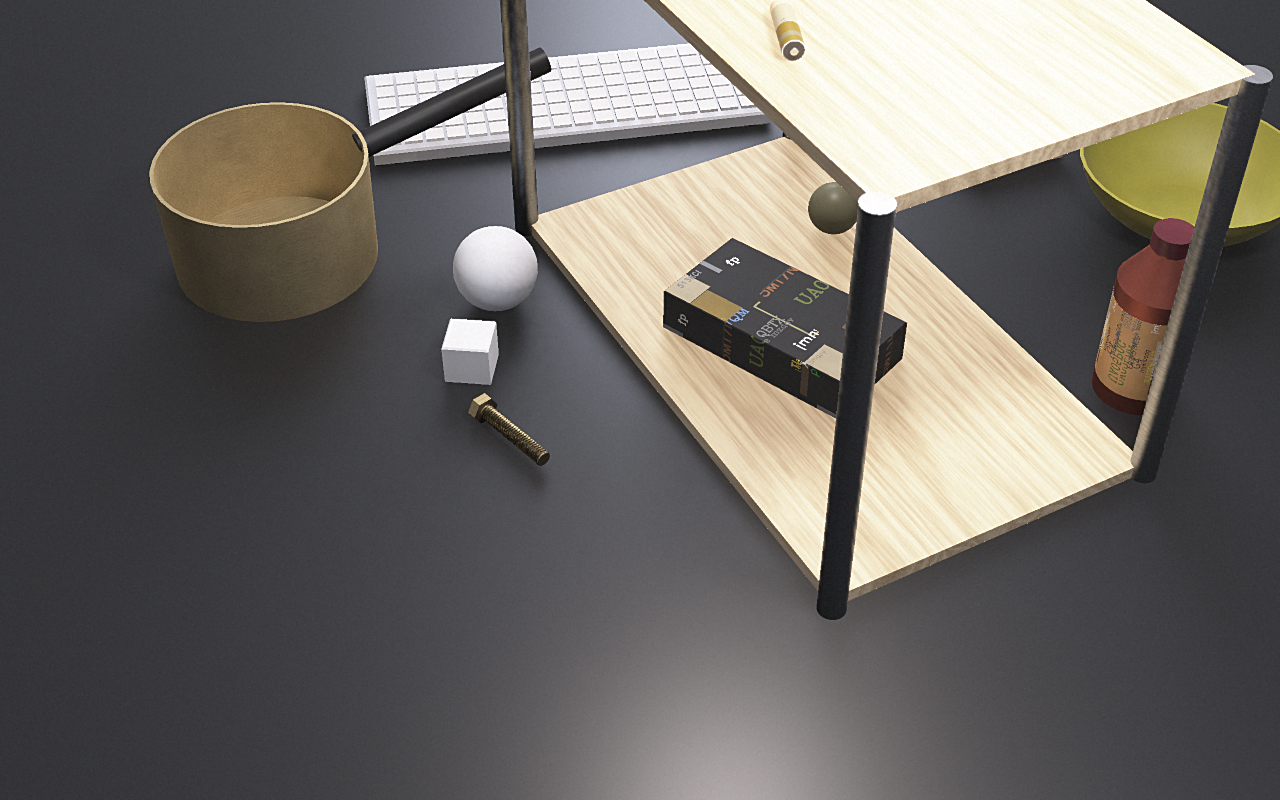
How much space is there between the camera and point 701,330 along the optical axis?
1.278 meters

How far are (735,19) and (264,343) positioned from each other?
0.490 metres

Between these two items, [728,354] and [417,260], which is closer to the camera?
[728,354]

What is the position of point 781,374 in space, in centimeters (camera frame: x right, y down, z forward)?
(10.4, -1.9, 124.5)

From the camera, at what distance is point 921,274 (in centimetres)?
135.5

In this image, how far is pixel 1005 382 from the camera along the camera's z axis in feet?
4.136

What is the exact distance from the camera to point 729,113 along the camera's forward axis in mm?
1520

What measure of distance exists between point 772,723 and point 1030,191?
0.613 meters

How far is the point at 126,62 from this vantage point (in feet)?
5.293

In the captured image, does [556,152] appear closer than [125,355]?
No

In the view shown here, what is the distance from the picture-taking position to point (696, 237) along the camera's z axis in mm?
1392

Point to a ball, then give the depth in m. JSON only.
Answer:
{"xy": [495, 268], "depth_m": 1.293}

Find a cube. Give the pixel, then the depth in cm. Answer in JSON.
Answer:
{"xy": [470, 351], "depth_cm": 125.4}

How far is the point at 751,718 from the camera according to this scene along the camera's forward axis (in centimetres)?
105.1

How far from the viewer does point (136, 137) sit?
1521 mm

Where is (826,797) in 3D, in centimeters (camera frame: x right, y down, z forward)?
(11.2, 23.8, 100.8)

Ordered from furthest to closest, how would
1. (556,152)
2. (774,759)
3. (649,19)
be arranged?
1. (649,19)
2. (556,152)
3. (774,759)

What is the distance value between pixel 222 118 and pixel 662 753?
67.0cm

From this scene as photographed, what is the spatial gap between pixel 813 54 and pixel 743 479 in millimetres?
324
